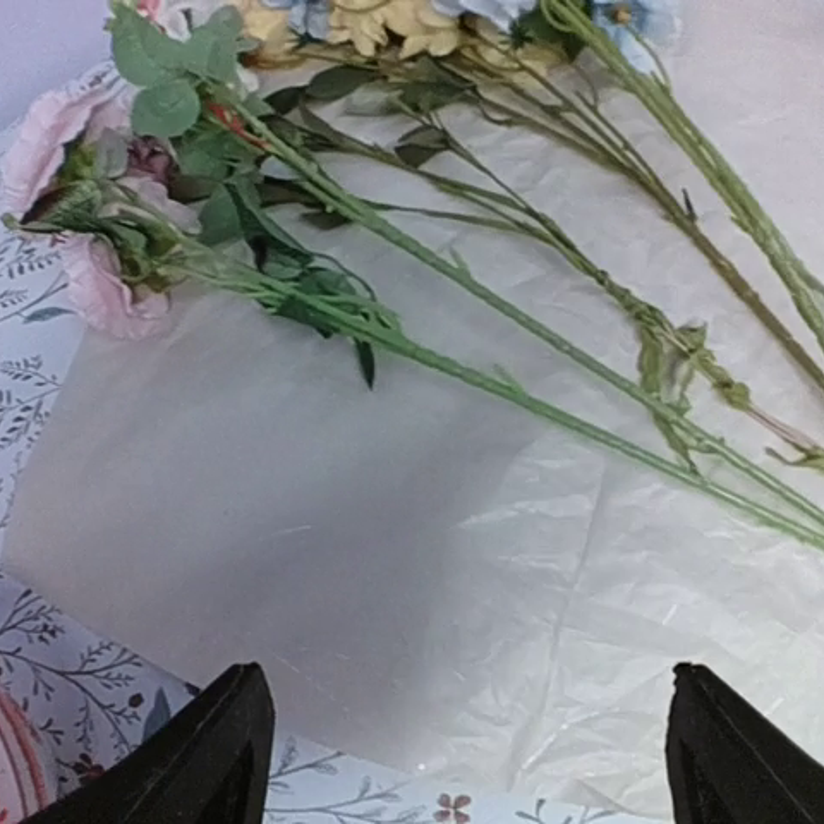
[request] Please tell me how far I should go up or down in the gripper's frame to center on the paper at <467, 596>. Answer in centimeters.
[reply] Down 6.9 centimeters.
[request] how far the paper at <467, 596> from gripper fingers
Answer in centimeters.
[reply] 11.9 centimeters.
